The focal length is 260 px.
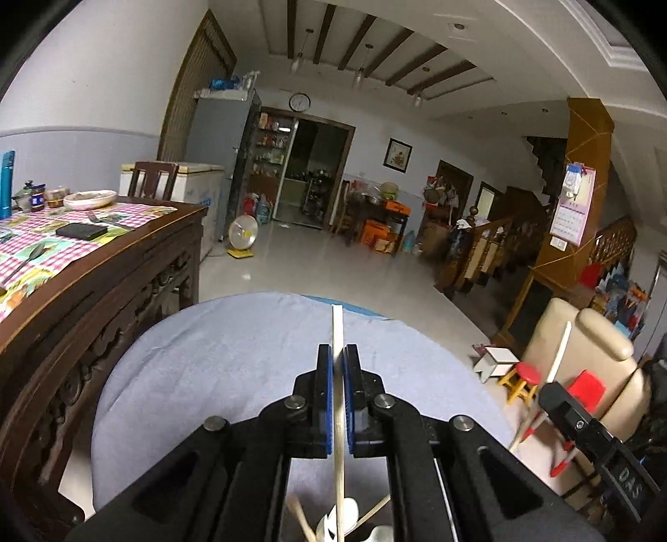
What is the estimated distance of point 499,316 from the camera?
2.431 meters

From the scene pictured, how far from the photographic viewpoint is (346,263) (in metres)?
3.321

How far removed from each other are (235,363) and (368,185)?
15.060ft

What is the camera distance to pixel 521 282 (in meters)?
2.705

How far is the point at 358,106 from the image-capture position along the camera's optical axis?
379.6cm

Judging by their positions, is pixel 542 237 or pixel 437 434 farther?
pixel 542 237

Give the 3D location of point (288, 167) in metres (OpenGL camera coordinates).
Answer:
(-0.894, 2.383, -4.673)

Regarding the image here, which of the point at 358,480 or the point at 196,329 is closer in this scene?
the point at 358,480

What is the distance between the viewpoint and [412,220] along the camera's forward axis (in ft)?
16.060

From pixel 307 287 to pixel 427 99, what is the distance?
12.150ft

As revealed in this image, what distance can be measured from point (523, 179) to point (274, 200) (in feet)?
19.130

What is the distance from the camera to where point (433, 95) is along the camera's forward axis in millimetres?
2994

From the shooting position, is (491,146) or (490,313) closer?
(490,313)

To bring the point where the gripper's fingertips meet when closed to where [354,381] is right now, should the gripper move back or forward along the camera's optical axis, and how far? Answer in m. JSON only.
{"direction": "back", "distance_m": 0.036}

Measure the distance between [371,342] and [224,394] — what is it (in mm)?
413

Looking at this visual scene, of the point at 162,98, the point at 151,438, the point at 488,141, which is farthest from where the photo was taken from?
the point at 488,141

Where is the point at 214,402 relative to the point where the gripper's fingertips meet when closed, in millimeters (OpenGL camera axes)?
(-207, -167, -249)

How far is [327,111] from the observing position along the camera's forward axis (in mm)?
3791

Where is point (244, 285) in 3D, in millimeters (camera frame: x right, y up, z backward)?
(-746, 8, -2081)

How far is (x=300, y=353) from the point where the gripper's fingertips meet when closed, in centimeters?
46.1

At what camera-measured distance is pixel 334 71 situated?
117.97 inches

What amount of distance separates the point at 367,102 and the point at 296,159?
1.798 m

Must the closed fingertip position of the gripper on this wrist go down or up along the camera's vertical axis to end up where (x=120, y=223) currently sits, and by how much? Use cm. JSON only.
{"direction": "up", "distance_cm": 18.6}

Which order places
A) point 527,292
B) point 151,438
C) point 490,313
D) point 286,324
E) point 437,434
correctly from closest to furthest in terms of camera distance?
point 437,434
point 151,438
point 286,324
point 527,292
point 490,313

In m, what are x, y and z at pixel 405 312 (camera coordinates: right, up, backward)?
(0.715, -0.250, -2.458)

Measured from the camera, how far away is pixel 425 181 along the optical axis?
462.5 cm

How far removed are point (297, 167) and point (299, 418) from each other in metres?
5.270
